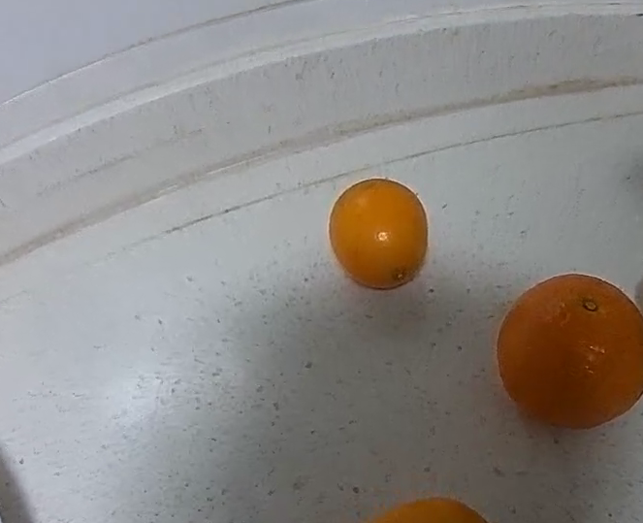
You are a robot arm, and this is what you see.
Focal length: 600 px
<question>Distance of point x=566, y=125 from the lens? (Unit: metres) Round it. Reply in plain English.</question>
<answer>The depth of point x=566, y=125 is 0.26 metres.</answer>
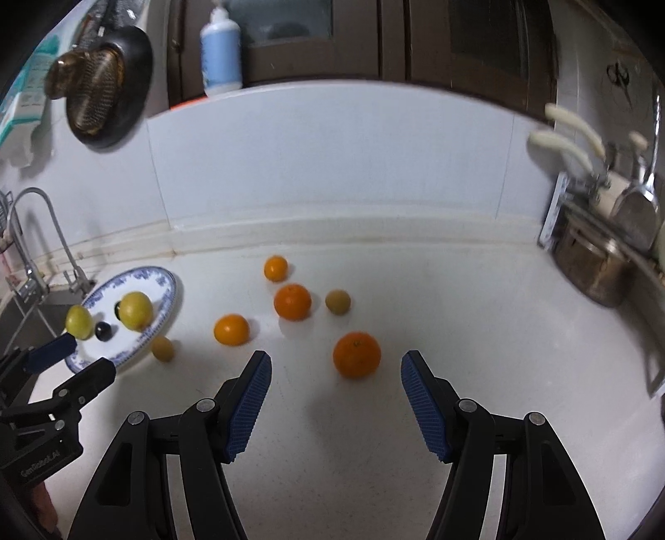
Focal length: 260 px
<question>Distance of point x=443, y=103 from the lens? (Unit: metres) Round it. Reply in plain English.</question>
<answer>The depth of point x=443, y=103 is 0.28 metres.</answer>
